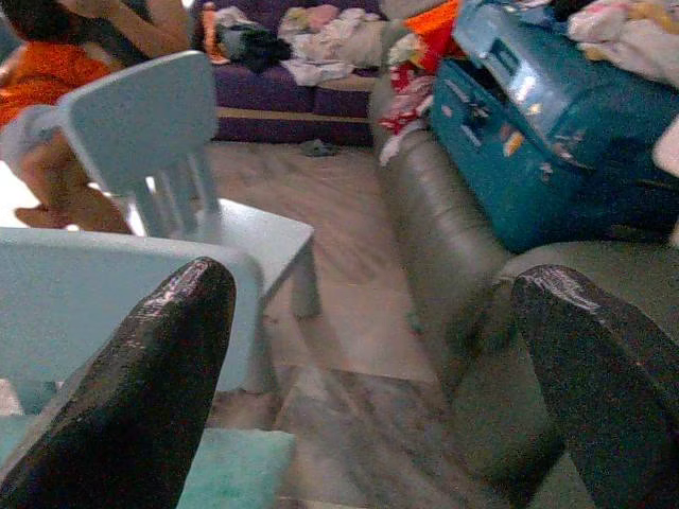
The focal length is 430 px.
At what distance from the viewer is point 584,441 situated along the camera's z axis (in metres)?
0.08

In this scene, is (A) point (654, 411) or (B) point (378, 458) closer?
(A) point (654, 411)

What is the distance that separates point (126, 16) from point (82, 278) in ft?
3.13

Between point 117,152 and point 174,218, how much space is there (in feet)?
0.75

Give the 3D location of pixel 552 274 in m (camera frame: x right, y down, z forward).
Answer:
(0.045, 0.005, 0.092)

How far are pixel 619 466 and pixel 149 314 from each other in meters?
0.08

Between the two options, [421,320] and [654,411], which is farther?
[421,320]

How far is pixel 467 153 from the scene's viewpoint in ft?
3.00

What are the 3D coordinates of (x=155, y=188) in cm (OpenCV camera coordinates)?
(-38.4, -12.8, 90.7)

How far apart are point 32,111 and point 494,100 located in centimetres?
101.1

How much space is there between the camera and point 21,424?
480 millimetres

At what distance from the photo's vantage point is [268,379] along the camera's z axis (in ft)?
3.38

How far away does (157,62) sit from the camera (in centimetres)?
84.0

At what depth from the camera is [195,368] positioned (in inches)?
3.06

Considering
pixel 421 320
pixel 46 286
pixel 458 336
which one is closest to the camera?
pixel 46 286

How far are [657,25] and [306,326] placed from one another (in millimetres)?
952

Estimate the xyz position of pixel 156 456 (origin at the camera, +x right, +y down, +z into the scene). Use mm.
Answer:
(-28, 31, 65)

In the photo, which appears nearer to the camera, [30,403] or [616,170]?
[30,403]

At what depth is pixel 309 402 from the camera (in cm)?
101.9

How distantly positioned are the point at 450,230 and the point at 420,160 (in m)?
0.30

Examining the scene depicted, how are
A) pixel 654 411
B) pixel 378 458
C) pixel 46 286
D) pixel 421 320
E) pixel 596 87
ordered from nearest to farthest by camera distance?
pixel 654 411 → pixel 46 286 → pixel 596 87 → pixel 378 458 → pixel 421 320

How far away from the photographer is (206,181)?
3.381 ft

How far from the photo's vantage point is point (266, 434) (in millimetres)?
516
